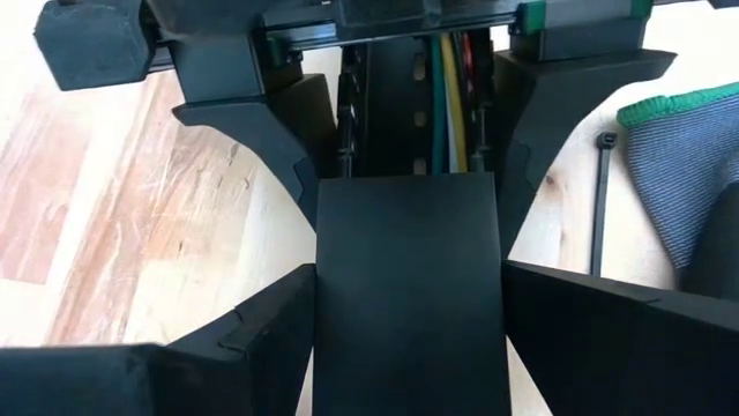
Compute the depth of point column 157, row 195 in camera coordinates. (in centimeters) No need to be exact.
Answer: ~17 cm
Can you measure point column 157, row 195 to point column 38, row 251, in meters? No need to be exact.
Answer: ~0.06 m
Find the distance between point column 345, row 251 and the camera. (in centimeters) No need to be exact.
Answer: ~10 cm
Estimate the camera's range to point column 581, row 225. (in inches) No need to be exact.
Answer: ~6 in
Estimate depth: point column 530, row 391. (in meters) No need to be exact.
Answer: ~0.14 m
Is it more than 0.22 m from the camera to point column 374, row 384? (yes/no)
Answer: no
